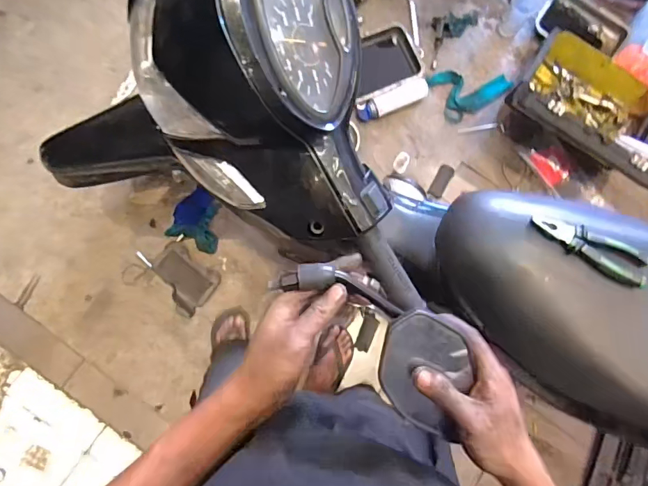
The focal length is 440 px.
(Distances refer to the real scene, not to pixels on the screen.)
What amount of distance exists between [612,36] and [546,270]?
62.54 inches

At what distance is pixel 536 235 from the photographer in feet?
2.119

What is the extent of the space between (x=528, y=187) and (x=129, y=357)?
1.493 meters

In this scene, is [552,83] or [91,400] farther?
[552,83]

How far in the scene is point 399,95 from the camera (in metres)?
1.531

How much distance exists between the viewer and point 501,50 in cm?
167.7

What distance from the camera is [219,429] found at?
0.351m

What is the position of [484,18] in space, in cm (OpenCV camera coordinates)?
(62.7, -87.0, 172.5)

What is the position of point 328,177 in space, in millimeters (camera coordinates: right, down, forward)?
(5, -64, 439)

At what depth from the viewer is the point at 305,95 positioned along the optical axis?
44.2 centimetres

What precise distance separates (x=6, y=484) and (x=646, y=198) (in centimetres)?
237.0

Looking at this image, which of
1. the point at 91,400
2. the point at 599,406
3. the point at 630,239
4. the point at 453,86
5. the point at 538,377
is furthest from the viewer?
the point at 453,86

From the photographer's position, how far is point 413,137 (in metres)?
1.574

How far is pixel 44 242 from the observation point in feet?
4.946

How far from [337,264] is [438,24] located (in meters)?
1.562

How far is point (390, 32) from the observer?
162.5cm

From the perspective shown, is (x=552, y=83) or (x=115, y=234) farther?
(x=552, y=83)

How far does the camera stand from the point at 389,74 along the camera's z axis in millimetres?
1709

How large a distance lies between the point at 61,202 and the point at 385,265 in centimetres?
139.6

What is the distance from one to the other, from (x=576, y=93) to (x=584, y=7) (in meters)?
0.429

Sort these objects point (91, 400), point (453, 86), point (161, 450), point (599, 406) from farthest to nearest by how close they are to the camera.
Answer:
point (453, 86), point (91, 400), point (599, 406), point (161, 450)

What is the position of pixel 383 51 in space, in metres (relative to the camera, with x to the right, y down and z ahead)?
(0.228, -0.718, 1.677)

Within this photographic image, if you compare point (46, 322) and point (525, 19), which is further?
point (525, 19)
